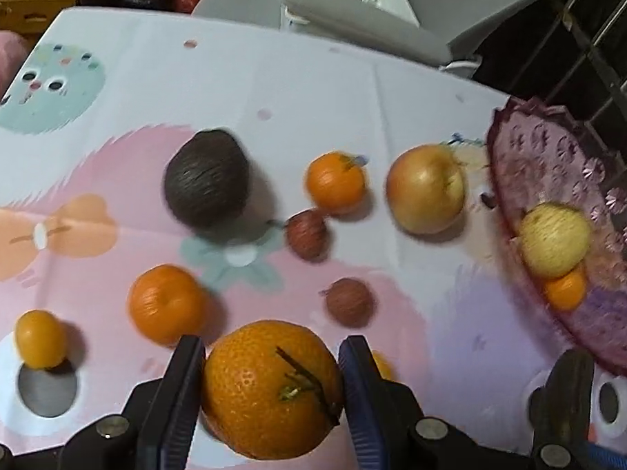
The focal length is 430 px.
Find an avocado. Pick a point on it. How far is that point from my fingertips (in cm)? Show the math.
Where the fingertips would meet: pixel (264, 351), depth ≈ 13.1 cm
Avocado: pixel (208, 170), depth ≈ 24.9 cm
Forward = object depth - fingertip depth = 24.9 - 13.1 = 11.8 cm
Right of the fingertips ≈ -3.3 cm
Down from the fingertips ≈ -7.6 cm
Straight-line distance = √(forward² + right² + down²) = √(11.8² + (-3.3)² + (-7.6)²) = 14.4 cm
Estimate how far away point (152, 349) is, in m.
0.246
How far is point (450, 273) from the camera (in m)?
0.311
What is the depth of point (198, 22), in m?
0.399
